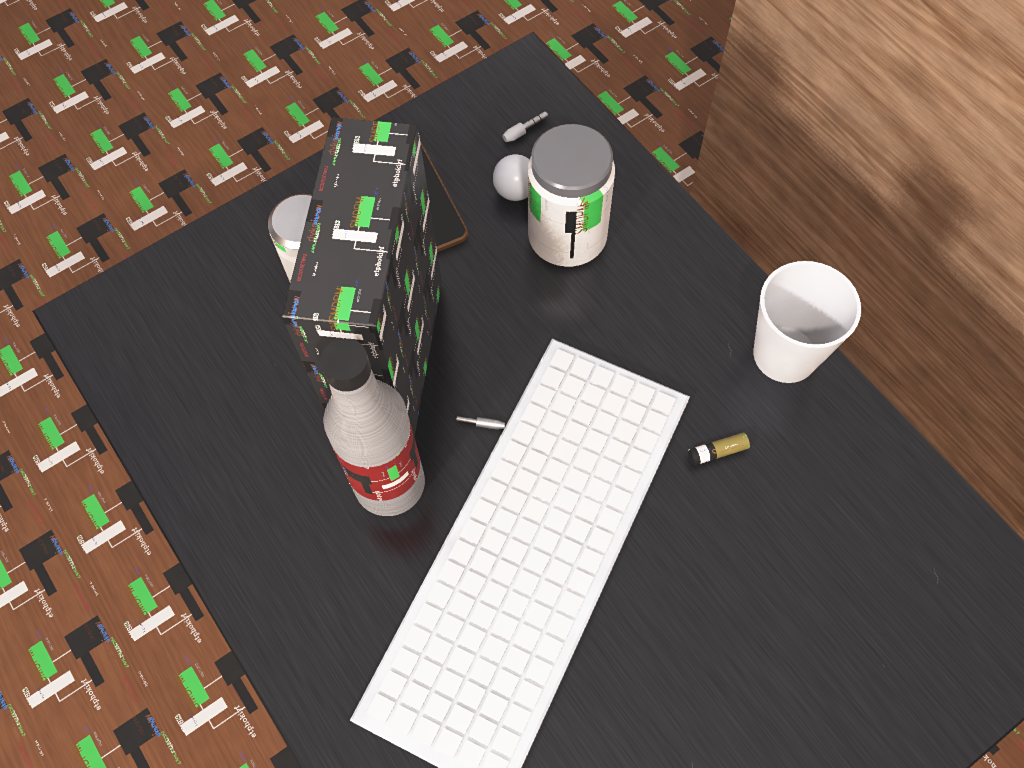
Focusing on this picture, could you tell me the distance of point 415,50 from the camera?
2.05 meters

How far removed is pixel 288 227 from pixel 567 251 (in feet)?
0.82

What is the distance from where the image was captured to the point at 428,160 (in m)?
0.99

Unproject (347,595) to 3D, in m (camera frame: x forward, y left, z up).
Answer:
(0.821, 0.132, -0.169)

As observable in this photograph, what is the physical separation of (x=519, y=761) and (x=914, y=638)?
0.32 meters

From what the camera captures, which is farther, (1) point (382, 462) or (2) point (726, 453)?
(2) point (726, 453)

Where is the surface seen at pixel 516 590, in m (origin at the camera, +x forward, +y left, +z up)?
(0.806, -0.004, -0.163)

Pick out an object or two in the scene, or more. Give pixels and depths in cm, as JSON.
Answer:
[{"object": "keyboard", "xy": [522, 566], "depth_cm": 81.4}, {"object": "plug", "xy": [522, 128], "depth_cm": 100.3}]

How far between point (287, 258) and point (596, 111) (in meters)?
0.37

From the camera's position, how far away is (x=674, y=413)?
0.87 m

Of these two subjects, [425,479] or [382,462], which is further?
[425,479]

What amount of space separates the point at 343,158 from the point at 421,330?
0.18 metres

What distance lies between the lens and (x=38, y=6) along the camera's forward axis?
212.1 centimetres

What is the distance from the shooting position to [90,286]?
948 mm

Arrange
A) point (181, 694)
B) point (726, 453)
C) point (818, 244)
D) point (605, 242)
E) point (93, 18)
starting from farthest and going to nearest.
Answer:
point (93, 18)
point (181, 694)
point (818, 244)
point (605, 242)
point (726, 453)

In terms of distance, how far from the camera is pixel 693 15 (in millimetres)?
2080

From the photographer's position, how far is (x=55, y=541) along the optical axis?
1.63 m

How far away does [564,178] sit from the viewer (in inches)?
33.16
